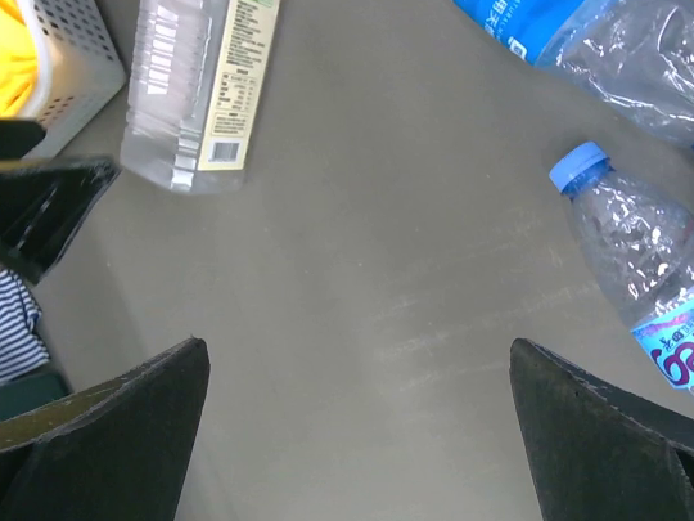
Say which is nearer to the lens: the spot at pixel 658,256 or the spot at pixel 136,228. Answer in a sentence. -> The spot at pixel 658,256 is closest.
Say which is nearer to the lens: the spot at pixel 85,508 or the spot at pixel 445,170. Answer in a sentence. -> The spot at pixel 85,508 is closest.
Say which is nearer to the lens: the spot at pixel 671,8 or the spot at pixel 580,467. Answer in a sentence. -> The spot at pixel 580,467 is closest.
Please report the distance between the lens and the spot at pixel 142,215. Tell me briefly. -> 21.1 inches from the camera.
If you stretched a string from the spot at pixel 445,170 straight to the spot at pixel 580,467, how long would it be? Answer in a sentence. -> My estimate is 11.1 inches.
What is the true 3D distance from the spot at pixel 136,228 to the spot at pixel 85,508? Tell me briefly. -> Roughly 19.6 inches in a straight line.
